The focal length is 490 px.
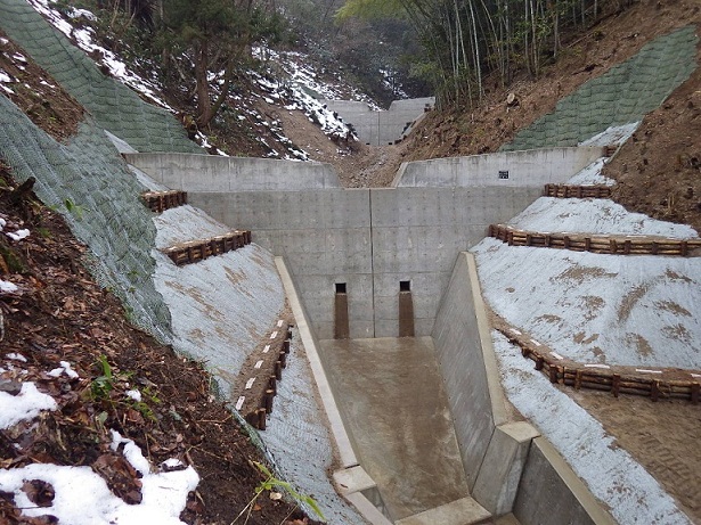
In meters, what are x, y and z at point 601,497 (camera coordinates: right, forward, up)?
(4.92, 9.57, -4.61)

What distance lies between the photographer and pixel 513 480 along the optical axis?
11484 millimetres

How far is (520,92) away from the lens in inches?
1122

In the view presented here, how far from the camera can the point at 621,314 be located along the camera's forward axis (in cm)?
1360

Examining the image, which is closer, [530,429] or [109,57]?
[530,429]

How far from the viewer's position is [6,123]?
963 centimetres

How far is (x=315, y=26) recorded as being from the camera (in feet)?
204

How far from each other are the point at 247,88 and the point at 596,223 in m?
29.9

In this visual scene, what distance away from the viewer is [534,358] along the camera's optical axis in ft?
43.9

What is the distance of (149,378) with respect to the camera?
636cm

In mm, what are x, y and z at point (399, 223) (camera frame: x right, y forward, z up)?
(2282, 22703, 1805)

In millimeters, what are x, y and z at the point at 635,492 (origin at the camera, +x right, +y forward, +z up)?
(5452, 9328, -4405)

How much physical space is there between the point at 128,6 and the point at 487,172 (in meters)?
24.8

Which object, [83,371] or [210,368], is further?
[210,368]

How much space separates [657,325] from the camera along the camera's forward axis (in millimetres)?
13070

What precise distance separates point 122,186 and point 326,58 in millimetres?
46468

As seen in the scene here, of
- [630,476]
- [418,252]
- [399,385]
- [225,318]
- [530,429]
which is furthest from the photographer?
[418,252]

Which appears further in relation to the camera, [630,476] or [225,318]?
[225,318]

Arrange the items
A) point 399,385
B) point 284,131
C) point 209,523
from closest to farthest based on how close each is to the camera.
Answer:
1. point 209,523
2. point 399,385
3. point 284,131

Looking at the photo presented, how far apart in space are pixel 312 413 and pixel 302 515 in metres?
6.04

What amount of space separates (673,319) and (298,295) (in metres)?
13.3

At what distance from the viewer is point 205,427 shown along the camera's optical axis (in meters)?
6.25

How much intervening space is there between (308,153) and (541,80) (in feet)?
54.0
